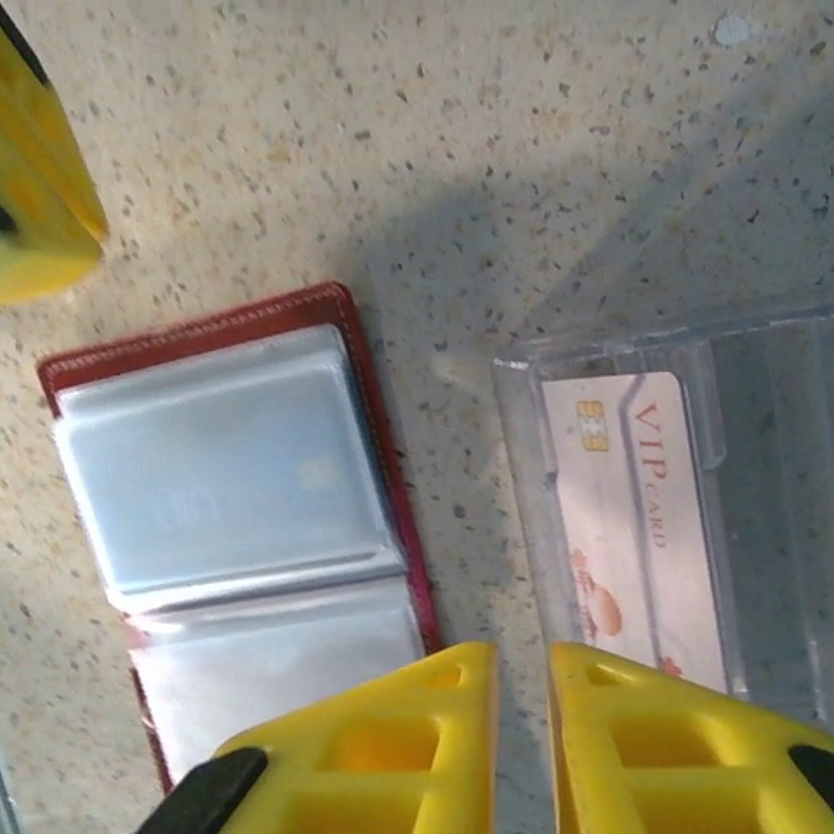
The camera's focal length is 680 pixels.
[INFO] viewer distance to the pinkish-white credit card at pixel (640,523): 14.7 centimetres
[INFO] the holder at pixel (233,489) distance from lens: 18.9 centimetres
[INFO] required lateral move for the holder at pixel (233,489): left
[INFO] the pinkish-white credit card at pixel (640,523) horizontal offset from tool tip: 2.6 centimetres right
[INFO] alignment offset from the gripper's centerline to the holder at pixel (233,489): 7.9 centimetres left, 2.8 centimetres down
